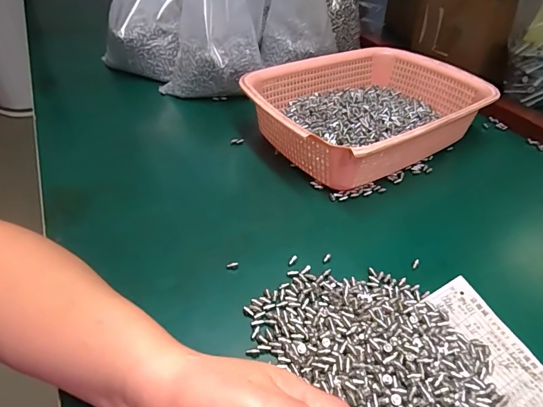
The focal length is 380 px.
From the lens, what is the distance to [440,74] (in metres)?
0.530

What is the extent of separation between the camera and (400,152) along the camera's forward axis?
417 millimetres

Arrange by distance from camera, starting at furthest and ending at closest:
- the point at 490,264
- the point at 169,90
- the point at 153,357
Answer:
the point at 169,90 > the point at 490,264 > the point at 153,357

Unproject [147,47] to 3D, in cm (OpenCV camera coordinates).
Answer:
(-18.8, -23.8, 58.8)

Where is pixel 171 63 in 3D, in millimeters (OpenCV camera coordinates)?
(-156, -220, 601)

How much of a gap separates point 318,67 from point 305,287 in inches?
13.58

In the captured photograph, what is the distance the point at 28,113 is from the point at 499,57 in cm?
235.1

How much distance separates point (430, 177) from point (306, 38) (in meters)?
0.299

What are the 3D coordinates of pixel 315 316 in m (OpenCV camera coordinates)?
(0.035, 0.089, 0.295)

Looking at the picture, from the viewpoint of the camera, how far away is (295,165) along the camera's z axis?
1.477 ft

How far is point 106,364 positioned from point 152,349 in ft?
0.078

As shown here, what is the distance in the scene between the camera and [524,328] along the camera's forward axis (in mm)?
480

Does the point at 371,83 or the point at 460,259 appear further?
the point at 371,83

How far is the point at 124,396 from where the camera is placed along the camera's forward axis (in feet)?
0.662

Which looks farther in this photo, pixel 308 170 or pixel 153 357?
pixel 308 170

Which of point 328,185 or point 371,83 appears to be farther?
point 371,83

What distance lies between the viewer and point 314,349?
271mm

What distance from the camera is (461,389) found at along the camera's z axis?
9.74 inches

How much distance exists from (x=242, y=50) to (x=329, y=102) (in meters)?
0.146

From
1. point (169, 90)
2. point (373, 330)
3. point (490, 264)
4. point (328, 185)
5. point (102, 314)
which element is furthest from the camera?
point (169, 90)

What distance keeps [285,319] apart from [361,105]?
0.319 metres

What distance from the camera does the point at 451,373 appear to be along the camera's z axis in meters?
0.254

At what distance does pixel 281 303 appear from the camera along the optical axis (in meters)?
0.306
